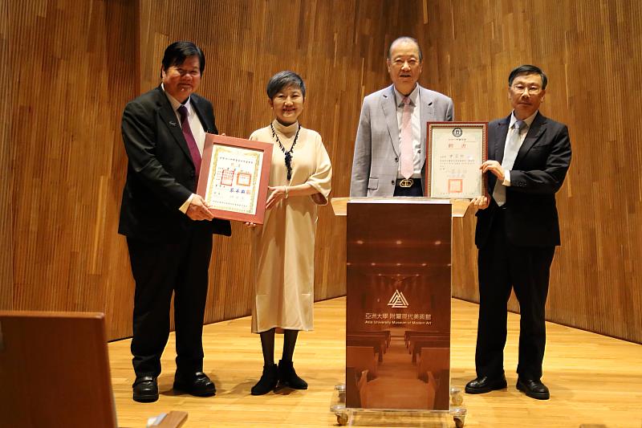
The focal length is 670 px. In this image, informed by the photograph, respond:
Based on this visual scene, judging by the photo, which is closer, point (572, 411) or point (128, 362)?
point (572, 411)

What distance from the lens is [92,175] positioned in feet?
12.4

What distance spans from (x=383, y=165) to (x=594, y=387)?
146 cm

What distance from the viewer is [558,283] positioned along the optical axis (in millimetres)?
4773

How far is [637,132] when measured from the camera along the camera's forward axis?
4.09m

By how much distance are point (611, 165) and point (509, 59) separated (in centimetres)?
128

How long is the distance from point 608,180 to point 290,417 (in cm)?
280

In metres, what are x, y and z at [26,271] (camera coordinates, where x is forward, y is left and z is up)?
(3.49, 1.55, -0.30)

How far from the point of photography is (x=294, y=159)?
3.03 m

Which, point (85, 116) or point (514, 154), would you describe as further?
point (85, 116)

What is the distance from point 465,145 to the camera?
2.85 m

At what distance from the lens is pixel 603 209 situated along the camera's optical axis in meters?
4.37

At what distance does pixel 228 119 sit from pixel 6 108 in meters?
1.60

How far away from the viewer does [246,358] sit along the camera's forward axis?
145 inches

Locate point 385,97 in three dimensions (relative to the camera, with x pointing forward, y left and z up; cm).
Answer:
(313, -30, 55)

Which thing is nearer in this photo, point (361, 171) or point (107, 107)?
point (361, 171)

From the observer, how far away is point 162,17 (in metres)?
4.10

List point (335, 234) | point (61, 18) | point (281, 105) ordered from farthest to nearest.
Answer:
1. point (335, 234)
2. point (61, 18)
3. point (281, 105)

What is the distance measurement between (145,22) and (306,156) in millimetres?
1606

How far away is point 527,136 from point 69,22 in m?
2.48

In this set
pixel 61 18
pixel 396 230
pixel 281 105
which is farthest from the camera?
pixel 61 18

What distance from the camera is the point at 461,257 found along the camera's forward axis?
5.72m

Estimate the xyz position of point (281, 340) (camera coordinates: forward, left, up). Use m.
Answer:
(4.06, 0.24, -0.77)
